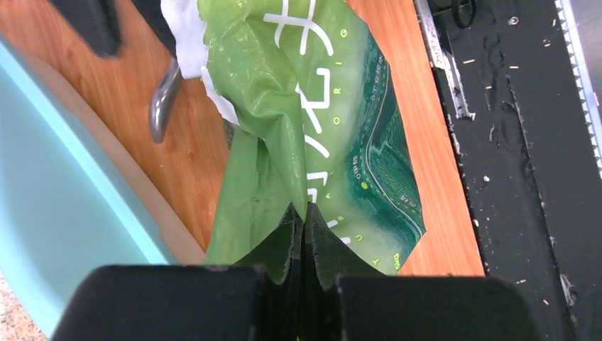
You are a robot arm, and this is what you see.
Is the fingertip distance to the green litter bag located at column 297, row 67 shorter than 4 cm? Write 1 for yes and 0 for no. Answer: 0
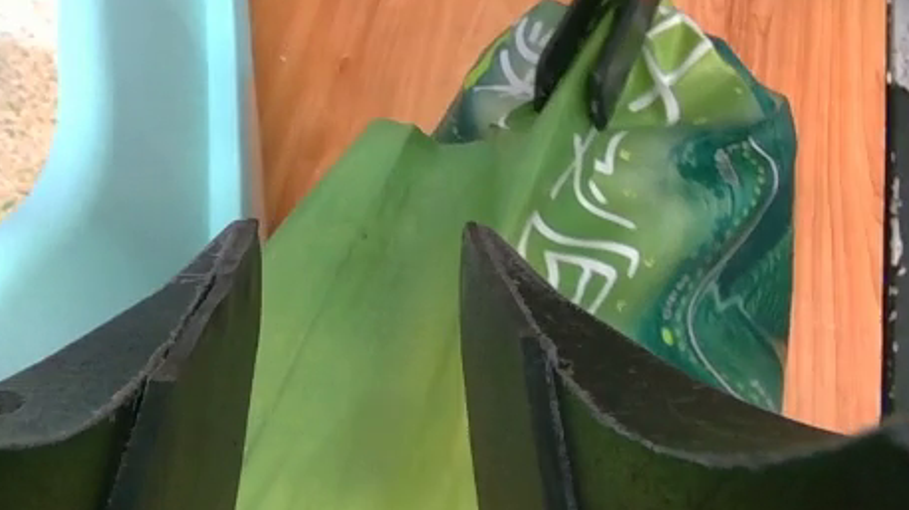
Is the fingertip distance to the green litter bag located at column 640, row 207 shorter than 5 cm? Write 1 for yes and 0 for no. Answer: 0
